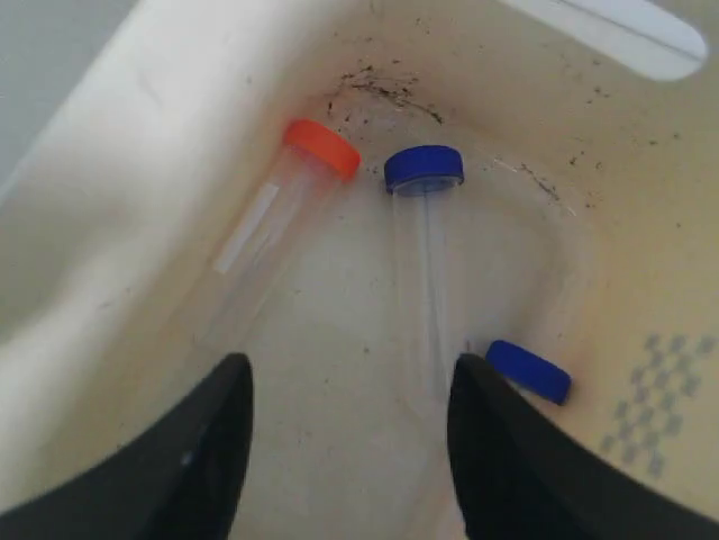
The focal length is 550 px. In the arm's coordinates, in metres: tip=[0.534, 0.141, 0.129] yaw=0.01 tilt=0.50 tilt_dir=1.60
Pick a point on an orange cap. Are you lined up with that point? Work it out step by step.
Orange cap: pixel (308, 135)
Spot straight below the gripper: (353, 361)
Gap right in the picture ≈ -0.022 m
Gap up in the picture ≈ 0.096 m
Picture right, in the arm's axes = (cos(yaw), sin(yaw)) = (cos(0.01), sin(0.01)) = (1.000, 0.010)
Picture up, in the arm's axes = (-sin(yaw), cos(yaw)) = (-0.010, 1.000)
Move = gap right × picture right + gap up × picture up = -0.022 × (1.000, 0.010) + 0.096 × (-0.010, 1.000) = (-0.023, 0.096) m
Goal = tip + move = (0.534, 0.141) + (-0.023, 0.096) = (0.511, 0.237) m
Distance to move = √((-0.023)² + 0.096²) = 0.099 m
Lined up (within 0.02 m)? 0.099 ≥ 0.02, so no
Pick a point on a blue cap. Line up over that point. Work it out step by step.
Blue cap: pixel (435, 165)
Spot straight below the gripper: (353, 361)
Gap right in the picture ≈ 0.032 m
Gap up in the picture ≈ 0.083 m
Picture right, in the arm's axes = (cos(yaw), sin(yaw)) = (cos(0.01), sin(0.01)) = (1.000, 0.010)
Picture up, in the arm's axes = (-sin(yaw), cos(yaw)) = (-0.010, 1.000)
Move = gap right × picture right + gap up × picture up = 0.032 × (1.000, 0.010) + 0.083 × (-0.010, 1.000) = (0.031, 0.083) m
Goal = tip + move = (0.534, 0.141) + (0.031, 0.083) = (0.565, 0.224) m
Distance to move = √(0.031² + 0.083²) = 0.089 m
Lined up to begin with (within 0.02 m)? 0.089 ≥ 0.02, so no
